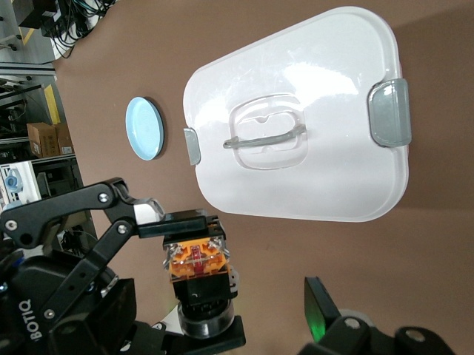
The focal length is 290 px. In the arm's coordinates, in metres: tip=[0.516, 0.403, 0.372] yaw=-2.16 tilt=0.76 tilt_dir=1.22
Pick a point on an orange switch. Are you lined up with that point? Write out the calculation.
Orange switch: at (195, 265)
Going straight down, the gripper lands at: (219, 282)
Gap right in the picture ≈ -0.006 m
Gap up in the picture ≈ 0.015 m
Picture right, in the arm's axes = (cos(yaw), sin(yaw)) = (cos(-2.16), sin(-2.16)) = (-0.556, -0.831)
Picture up, in the arm's axes = (-sin(yaw), cos(yaw)) = (0.831, -0.556)
Move = gap right × picture right + gap up × picture up = -0.006 × (-0.556, -0.831) + 0.015 × (0.831, -0.556) = (0.016, -0.003) m
New position = tip + move = (0.516, 0.403) + (0.016, -0.003) = (0.532, 0.400) m
Length of the move = √(0.016² + (-0.003)²) = 0.016 m
Lined up (within 0.02 m)? 0.016 < 0.02, so yes
